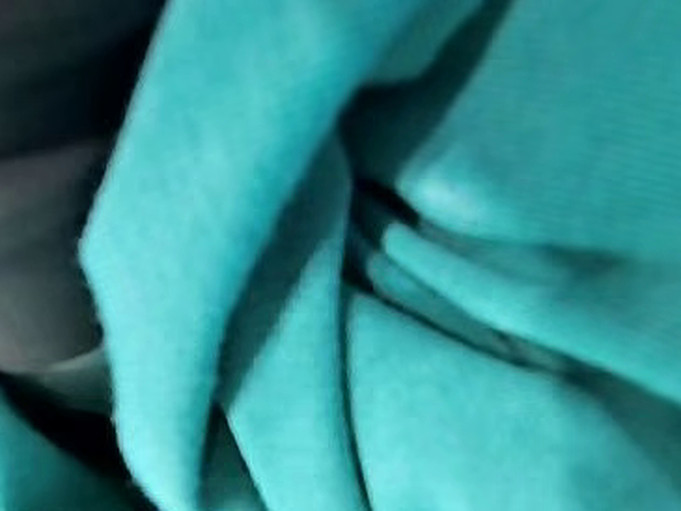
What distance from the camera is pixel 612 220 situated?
0.056 metres

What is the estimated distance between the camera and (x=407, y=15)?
0.049 meters

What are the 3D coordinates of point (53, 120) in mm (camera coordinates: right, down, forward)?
(-29, -14, 54)

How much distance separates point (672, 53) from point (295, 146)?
0.032m

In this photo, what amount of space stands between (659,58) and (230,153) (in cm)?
3.6

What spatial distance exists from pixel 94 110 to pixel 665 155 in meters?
0.053

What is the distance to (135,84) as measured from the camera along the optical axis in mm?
57

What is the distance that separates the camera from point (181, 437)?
0.188 ft

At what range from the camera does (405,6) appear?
0.049 meters

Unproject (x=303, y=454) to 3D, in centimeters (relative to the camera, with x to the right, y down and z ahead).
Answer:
(-0.4, 2.1, 5.9)

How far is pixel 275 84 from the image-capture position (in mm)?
47

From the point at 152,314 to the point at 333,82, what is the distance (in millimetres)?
27

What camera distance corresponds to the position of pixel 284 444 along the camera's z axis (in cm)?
5.9

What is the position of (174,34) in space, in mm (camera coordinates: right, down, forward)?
(-15, -19, 49)

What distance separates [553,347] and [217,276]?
0.033 meters

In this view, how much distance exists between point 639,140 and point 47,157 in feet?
0.179

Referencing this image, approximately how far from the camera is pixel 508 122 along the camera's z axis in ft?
0.182

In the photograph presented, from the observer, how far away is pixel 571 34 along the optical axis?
0.054 metres
